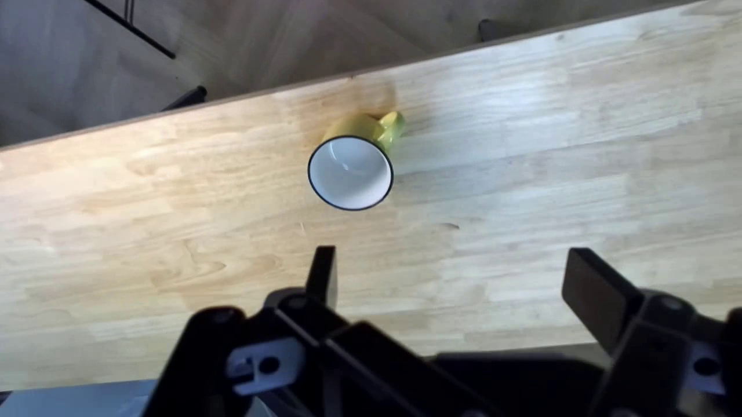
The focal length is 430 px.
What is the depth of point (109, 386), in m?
0.992
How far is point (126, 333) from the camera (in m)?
0.801
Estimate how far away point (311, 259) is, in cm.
66.1
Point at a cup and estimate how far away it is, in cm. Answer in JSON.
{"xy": [349, 169], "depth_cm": 55.3}
